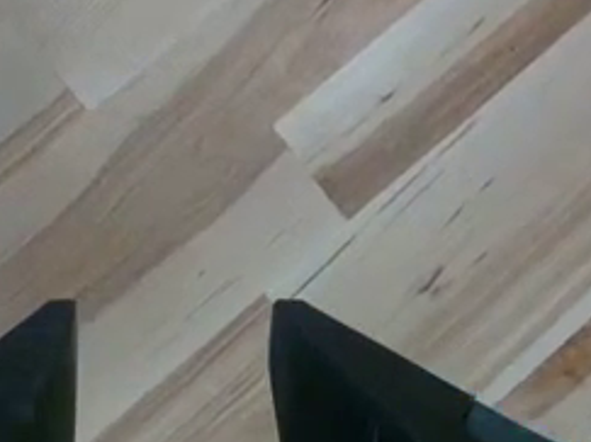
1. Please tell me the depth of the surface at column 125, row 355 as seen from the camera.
approximately 274 millimetres
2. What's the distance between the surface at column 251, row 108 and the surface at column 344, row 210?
approximately 50 millimetres
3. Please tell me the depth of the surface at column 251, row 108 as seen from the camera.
approximately 287 millimetres
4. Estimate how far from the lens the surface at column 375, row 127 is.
approximately 301 millimetres
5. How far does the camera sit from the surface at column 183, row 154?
approximately 279 millimetres
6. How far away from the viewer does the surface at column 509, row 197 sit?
approximately 318 millimetres
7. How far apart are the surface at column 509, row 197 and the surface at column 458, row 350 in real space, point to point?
approximately 60 millimetres
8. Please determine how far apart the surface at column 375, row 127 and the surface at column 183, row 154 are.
approximately 72 millimetres
